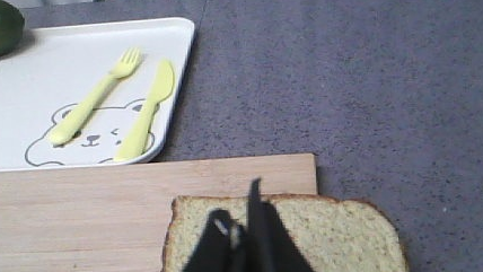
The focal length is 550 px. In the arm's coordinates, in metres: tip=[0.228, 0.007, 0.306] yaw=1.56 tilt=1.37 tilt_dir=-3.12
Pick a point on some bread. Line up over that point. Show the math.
Bread: at (327, 248)
Spot straight below the gripper: below the image
Error right in the image: about 0.024 m
Error up in the image: about 0.145 m
Image right, in the arm's axes = (cos(yaw), sin(yaw)) = (cos(1.56), sin(1.56)) = (0.011, 1.000)
Image up, in the arm's axes = (-sin(yaw), cos(yaw)) = (-1.000, 0.011)
Move = error right * image right + error up * image up = 0.024 * (0.011, 1.000) + 0.145 * (-1.000, 0.011) = (-0.145, 0.026) m
Target = tip + move = (0.228, 0.007) + (-0.145, 0.026) = (0.083, 0.033) m
Distance to move = sqrt((-0.145)^2 + 0.026^2) = 0.147 m
Already lined up (within 0.02 m)? 0.147 >= 0.02, so no
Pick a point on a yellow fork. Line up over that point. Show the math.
Yellow fork: at (84, 107)
Spot straight below the gripper: below the image
Error right in the image: about -0.176 m
Error up in the image: about 0.356 m
Image right, in the arm's axes = (cos(yaw), sin(yaw)) = (cos(1.56), sin(1.56)) = (0.011, 1.000)
Image up, in the arm's axes = (-sin(yaw), cos(yaw)) = (-1.000, 0.011)
Move = error right * image right + error up * image up = -0.176 * (0.011, 1.000) + 0.356 * (-1.000, 0.011) = (-0.358, -0.172) m
Target = tip + move = (0.228, 0.007) + (-0.358, -0.172) = (-0.130, -0.165) m
Distance to move = sqrt((-0.358)^2 + (-0.172)^2) = 0.397 m
Already lined up (within 0.02 m)? 0.397 >= 0.02, so no
